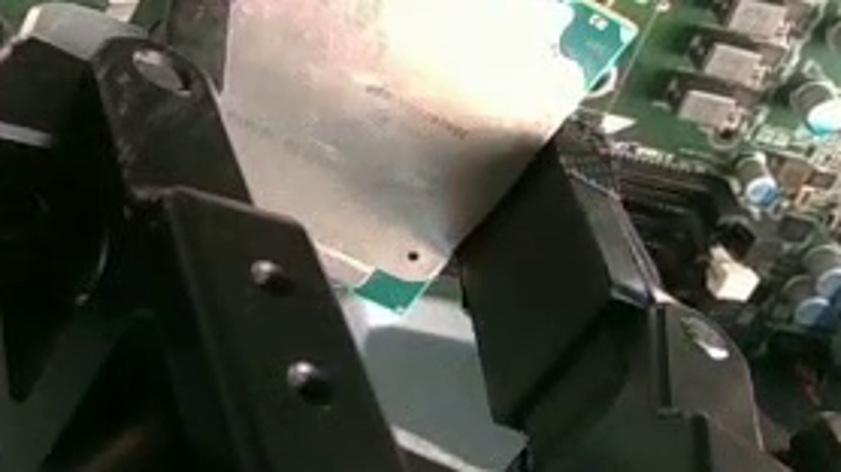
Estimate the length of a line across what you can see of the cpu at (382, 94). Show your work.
Real size ≈ 4.1 cm
Endpoints: (231, 9), (521, 172)
Size in the image = sqrt((521 - 231)^2 + (172 - 9)^2) = 333 px
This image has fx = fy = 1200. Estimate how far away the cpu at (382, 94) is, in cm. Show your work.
Distance = focal length * real size / size in the image = 1200 * 4.1 / 333 = 14.8 cm
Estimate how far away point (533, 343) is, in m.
0.131
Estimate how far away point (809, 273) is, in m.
0.261
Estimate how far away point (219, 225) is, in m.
0.092
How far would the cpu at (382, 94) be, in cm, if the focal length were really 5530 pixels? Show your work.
Distance = focal length * real size / size in the image = 5530 * 4.1 / 333 = 68.1 cm
